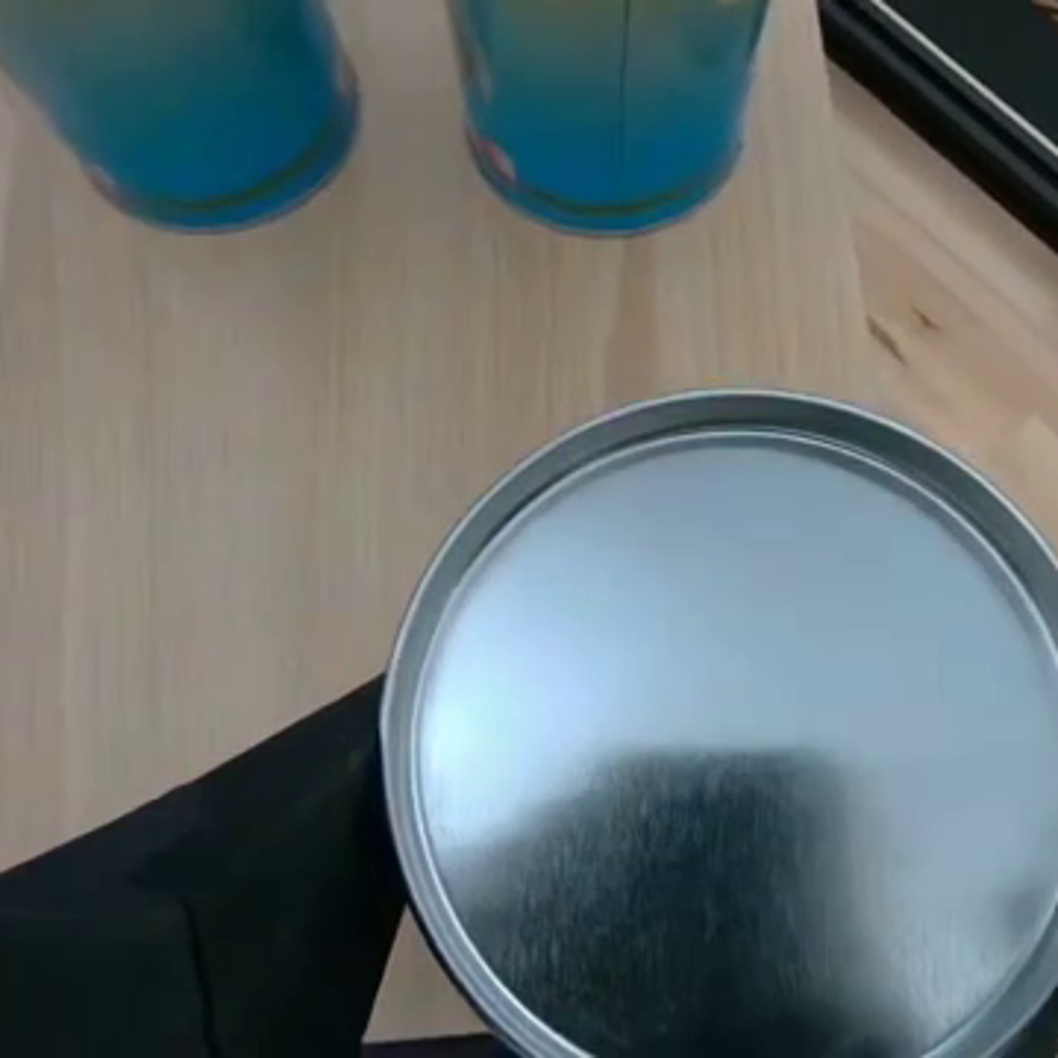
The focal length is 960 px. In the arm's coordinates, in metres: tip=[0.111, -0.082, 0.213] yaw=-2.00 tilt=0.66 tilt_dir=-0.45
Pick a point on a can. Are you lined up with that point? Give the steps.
Can: pixel (750, 724)
Where the gripper would land, going straight down: (744, 700)
Offset right in the image ≈ -0.001 m
Offset up in the image ≈ -0.005 m
Image right, in the arm's axes = (cos(yaw), sin(yaw)) = (cos(-2.00), sin(-2.00)) = (-0.416, -0.909)
Image up, in the arm's axes = (-sin(yaw), cos(yaw)) = (0.909, -0.416)
Move = offset right * image right + offset up * image up = -0.001 * (-0.416, -0.909) + (-0.005) * (0.909, -0.416) = (-0.004, 0.003) m
New position = tip + move = (0.111, -0.082) + (-0.004, 0.003) = (0.107, -0.079) m
Distance to move = sqrt((-0.004)^2 + 0.003^2) = 0.005 m
Lined up (within 0.02 m)? 0.005 < 0.02, so yes
